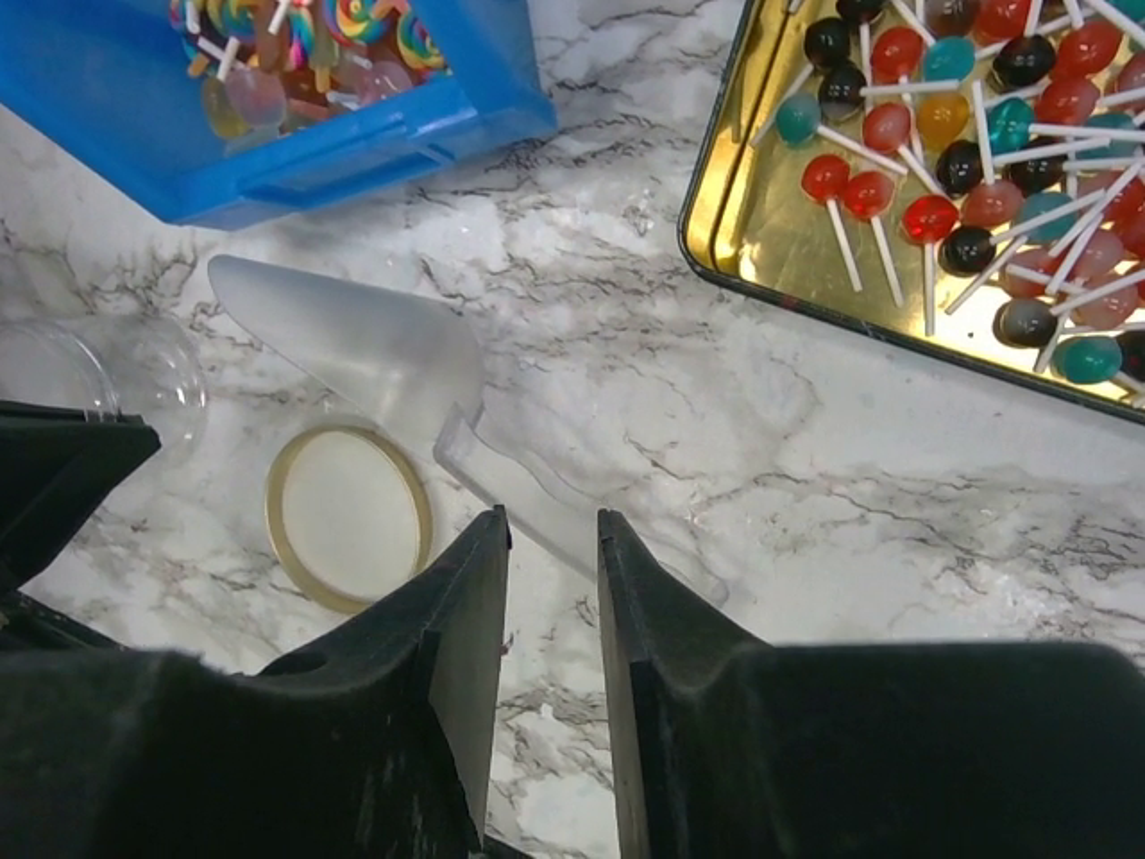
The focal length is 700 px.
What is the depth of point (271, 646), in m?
0.35
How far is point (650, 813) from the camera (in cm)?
6.3
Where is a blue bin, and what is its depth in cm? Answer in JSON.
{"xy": [93, 70], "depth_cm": 23.2}
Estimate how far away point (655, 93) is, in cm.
24.3
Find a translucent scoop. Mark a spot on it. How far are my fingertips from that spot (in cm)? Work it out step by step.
Where the fingertips would meet: at (550, 526), depth ≈ 14.9 cm
Translucent scoop: at (396, 353), depth ≈ 23.7 cm
Ahead = object depth − fingertip depth = 23.7 − 14.9 = 8.8 cm
Right of the fingertips ≈ -5.6 cm
Down from the fingertips ≈ -4.7 cm
Total distance = √(ahead² + right² + down²) = √(8.8² + (-5.6)² + (-4.7)²) = 11.4 cm
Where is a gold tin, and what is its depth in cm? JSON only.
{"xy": [757, 240], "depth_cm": 23.2}
